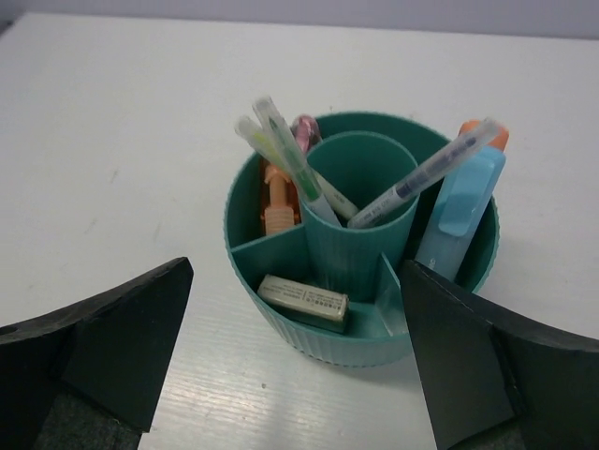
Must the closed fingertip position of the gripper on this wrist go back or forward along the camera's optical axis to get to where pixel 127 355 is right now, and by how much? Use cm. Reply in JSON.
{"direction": "back", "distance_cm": 4.9}

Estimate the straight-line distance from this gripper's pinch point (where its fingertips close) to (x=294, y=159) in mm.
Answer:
45

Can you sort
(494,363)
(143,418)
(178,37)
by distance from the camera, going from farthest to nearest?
(178,37)
(143,418)
(494,363)

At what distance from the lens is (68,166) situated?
36.9 cm

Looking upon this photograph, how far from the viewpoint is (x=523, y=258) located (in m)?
0.276

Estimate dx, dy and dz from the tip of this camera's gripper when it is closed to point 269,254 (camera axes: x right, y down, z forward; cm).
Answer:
(-1.6, -0.1, 5.7)

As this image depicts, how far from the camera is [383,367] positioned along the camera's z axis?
9.60 inches

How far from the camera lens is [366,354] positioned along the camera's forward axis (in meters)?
0.186

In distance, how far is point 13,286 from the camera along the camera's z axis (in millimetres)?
301

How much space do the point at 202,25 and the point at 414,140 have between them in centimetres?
38.5

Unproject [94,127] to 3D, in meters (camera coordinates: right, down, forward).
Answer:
(-0.233, -0.103, 0.397)

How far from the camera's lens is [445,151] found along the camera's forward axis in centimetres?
14.9

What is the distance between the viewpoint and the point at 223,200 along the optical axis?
1.079ft

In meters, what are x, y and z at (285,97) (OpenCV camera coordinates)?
(-0.023, -0.133, 0.395)

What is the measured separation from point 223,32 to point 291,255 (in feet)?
1.258

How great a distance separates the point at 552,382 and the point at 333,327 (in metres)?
0.166

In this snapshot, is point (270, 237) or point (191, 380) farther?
point (191, 380)

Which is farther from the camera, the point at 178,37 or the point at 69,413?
the point at 178,37

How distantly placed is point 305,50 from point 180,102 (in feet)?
0.525

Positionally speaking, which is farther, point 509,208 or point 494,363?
point 509,208

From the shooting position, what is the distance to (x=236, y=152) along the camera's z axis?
0.359 meters

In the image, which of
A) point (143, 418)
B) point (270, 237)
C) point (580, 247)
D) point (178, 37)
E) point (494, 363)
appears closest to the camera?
point (494, 363)

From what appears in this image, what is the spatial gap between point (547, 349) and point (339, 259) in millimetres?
135

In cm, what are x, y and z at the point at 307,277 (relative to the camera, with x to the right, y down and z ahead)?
(0.0, 3.6, 24.1)

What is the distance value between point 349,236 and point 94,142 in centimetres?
33.7

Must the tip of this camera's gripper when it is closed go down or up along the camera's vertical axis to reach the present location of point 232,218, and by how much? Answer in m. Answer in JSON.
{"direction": "up", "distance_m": 0.021}

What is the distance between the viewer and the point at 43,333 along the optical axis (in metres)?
0.075
